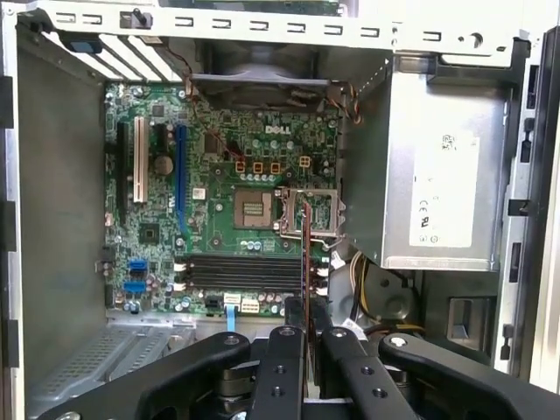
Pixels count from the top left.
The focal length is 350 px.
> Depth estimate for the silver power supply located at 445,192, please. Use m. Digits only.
0.228
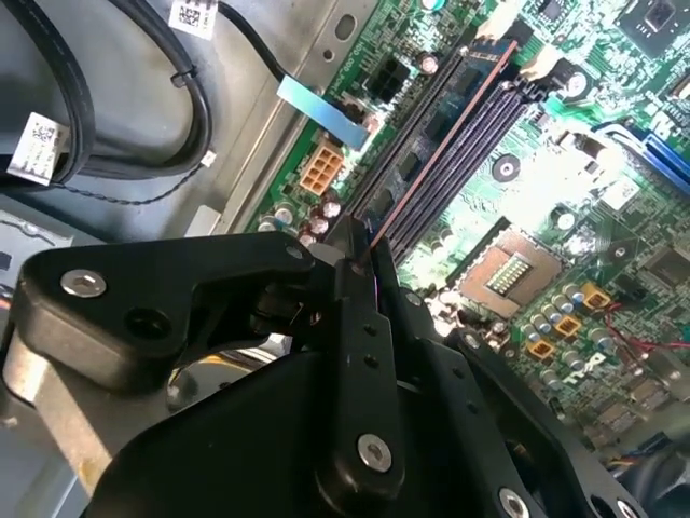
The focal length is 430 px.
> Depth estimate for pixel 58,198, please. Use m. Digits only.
0.191
